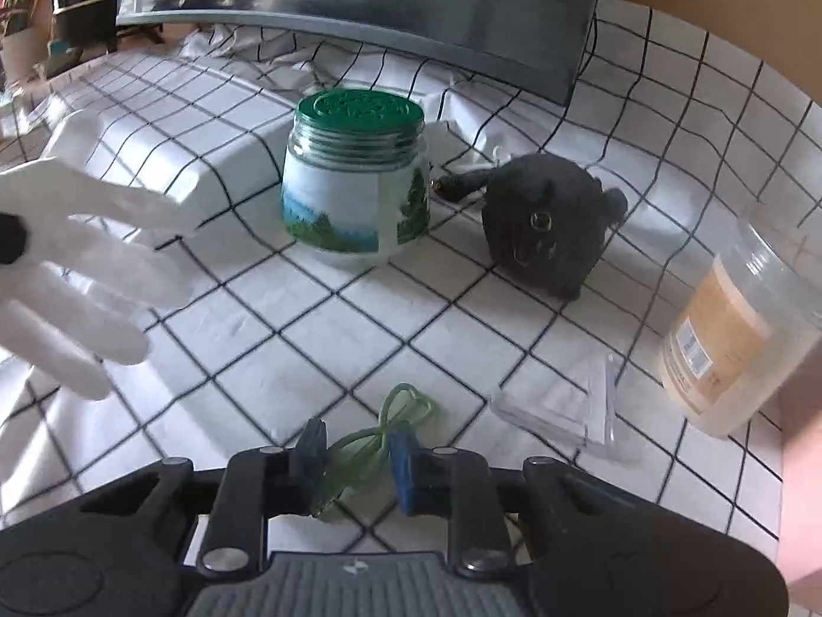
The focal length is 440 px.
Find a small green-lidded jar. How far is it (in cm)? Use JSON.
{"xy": [354, 192], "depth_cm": 20.0}
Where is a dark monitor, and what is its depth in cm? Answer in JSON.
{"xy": [502, 3], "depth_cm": 21.3}
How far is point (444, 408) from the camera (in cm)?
18.6
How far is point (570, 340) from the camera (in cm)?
21.4
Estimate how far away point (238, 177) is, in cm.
25.6
